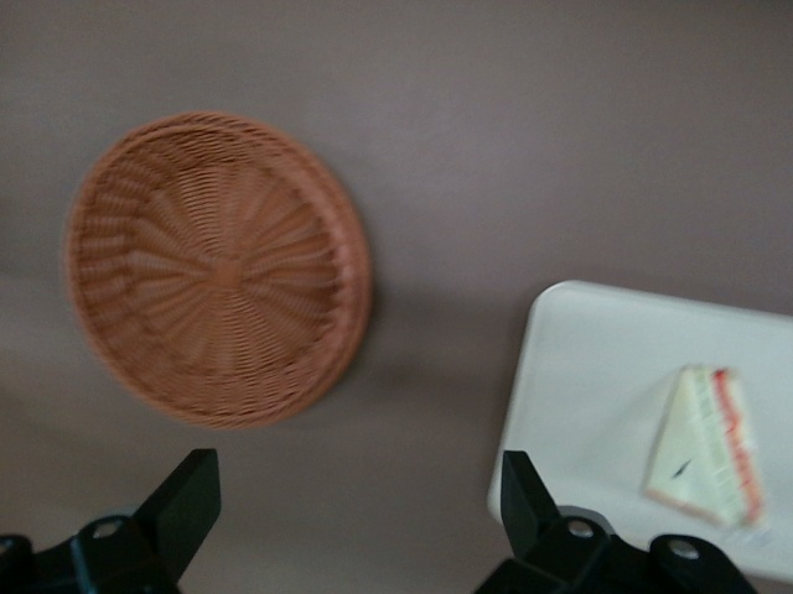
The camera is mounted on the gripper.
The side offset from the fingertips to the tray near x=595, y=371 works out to 209 mm to the right.
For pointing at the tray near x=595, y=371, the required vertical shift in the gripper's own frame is down.
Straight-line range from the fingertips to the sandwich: 446 mm.
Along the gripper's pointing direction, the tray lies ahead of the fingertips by 307 mm.
